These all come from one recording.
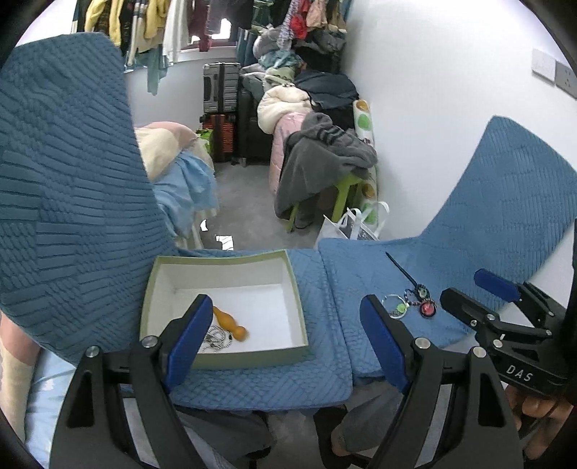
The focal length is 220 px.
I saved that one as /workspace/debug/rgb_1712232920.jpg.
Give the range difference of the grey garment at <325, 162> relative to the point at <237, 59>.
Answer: -24.4 inches
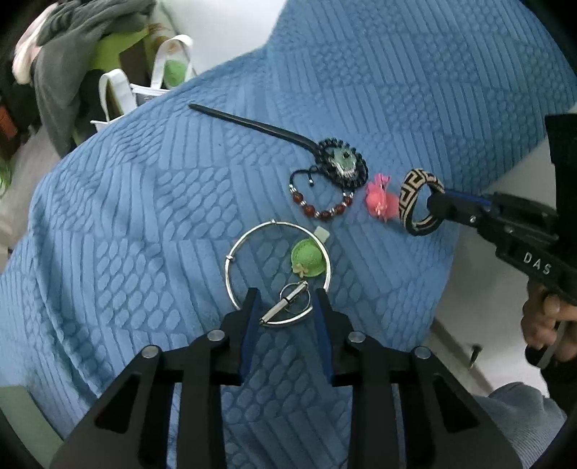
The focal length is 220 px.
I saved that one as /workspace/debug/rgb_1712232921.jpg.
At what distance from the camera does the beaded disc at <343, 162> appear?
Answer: 7.0 inches
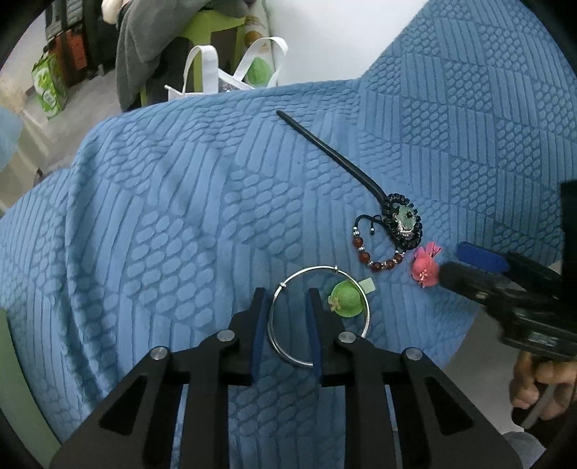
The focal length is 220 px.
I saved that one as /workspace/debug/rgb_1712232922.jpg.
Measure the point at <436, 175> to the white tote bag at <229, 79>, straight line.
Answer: 17.5 inches
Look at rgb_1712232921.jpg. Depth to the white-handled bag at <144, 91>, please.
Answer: 13.0 inches
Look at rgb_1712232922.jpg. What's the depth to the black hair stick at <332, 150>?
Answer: 7.5 inches
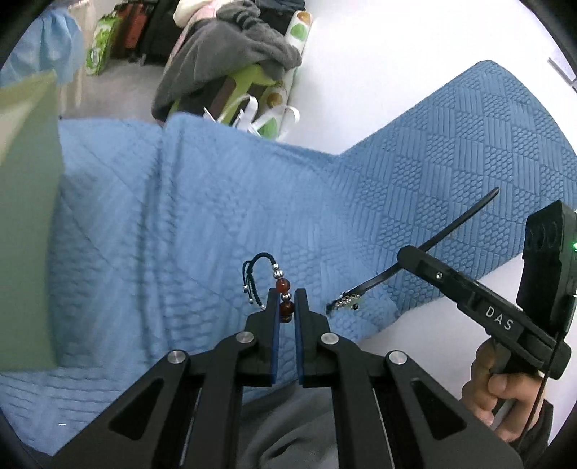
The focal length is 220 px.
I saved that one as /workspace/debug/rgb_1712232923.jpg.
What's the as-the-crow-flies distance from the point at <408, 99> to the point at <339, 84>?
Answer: 10.2 inches
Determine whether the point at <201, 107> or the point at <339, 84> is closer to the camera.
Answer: The point at <339, 84>
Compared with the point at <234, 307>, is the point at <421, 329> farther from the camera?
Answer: Yes
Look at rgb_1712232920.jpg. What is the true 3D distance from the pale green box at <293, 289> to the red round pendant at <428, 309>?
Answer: 14.0 inches
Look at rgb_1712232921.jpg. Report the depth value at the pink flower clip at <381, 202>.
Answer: 6.3 inches
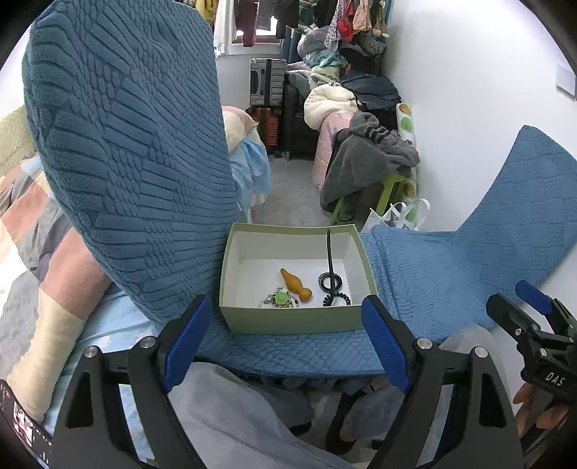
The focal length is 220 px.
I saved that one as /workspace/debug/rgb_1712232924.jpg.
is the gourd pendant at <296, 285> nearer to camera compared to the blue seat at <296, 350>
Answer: No
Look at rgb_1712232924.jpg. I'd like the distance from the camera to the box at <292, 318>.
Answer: 12.5 inches
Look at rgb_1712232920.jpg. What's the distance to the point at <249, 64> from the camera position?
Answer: 57.0 inches
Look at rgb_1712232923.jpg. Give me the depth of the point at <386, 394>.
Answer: 2.2 inches
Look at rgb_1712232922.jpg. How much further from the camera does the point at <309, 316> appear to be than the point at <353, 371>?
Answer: 1.6 inches
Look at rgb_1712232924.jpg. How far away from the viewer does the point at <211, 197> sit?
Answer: 13.7 inches
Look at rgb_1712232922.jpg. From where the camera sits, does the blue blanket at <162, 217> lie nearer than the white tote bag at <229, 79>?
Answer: Yes
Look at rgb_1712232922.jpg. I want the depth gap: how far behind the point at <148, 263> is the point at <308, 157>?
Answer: 2.8 inches
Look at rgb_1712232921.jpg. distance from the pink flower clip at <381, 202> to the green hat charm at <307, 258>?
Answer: 3.0 inches
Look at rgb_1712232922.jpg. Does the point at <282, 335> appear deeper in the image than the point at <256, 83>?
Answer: No
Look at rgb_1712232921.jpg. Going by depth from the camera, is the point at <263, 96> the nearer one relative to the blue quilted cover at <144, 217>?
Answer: No
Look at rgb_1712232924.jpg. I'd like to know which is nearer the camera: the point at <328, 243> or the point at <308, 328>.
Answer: The point at <308, 328>
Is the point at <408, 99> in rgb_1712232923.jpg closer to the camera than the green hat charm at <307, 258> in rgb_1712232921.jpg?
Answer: No
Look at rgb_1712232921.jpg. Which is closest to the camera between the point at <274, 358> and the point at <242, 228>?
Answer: The point at <274, 358>
